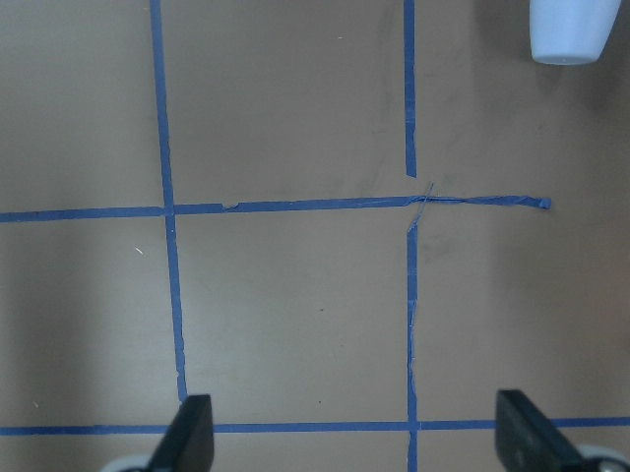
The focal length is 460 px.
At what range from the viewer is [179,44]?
0.441 meters

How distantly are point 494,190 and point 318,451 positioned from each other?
1.079ft

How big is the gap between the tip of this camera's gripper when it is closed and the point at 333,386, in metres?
0.335

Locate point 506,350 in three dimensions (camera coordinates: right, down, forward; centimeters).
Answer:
(19.5, 11.5, 46.8)

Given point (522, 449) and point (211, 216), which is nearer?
point (522, 449)

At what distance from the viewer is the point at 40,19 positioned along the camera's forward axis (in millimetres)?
443

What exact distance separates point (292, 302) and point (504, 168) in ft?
0.813

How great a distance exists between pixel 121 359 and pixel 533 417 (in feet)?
1.497

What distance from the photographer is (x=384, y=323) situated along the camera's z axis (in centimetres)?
46.9

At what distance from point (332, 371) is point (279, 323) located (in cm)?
7.6

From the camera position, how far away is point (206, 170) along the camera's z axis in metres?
0.456

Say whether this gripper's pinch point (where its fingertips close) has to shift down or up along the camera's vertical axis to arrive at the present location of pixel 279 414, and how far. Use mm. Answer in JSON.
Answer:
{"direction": "down", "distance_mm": 131}

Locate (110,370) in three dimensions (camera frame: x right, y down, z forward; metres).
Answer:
(-0.220, 0.142, 0.488)

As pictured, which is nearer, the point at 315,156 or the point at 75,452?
the point at 315,156

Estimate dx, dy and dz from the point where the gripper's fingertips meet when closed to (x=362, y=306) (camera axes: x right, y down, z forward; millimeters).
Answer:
(35, 12, 307)

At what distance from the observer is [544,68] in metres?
0.431

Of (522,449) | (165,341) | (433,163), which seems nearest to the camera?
(522,449)

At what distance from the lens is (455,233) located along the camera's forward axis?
0.454 m

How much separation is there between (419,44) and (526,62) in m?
0.102

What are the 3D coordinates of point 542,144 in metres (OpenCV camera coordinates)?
(0.218, -0.091, 0.440)

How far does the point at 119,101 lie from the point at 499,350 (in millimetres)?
457

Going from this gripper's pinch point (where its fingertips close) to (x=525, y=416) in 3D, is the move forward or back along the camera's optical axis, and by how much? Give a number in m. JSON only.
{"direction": "back", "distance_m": 0.035}

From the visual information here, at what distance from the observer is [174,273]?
47.1 cm

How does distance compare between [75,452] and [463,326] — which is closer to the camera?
[463,326]

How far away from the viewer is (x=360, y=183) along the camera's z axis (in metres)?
0.452

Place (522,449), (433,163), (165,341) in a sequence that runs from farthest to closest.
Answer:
(165,341) > (433,163) > (522,449)

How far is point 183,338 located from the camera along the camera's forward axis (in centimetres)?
48.0
